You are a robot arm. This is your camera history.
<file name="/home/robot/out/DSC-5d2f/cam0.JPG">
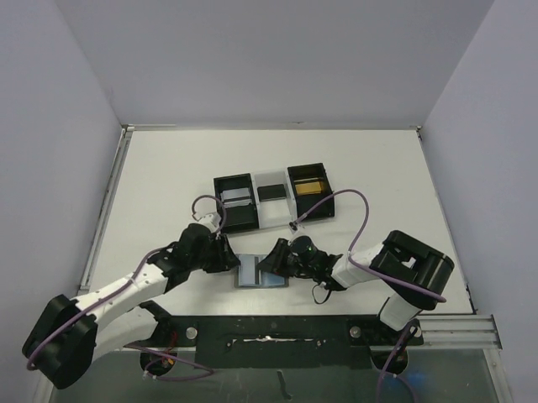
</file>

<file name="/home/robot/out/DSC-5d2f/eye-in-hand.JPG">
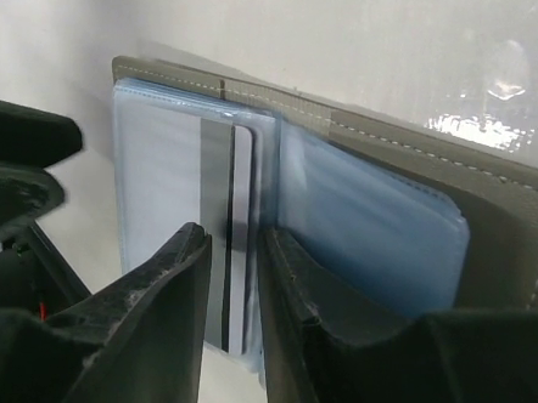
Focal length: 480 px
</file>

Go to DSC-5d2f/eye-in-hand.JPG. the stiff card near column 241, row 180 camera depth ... 14.3 centimetres
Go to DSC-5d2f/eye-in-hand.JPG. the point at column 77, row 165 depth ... 28.5 centimetres
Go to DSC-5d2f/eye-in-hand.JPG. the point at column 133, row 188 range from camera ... 17.6 centimetres
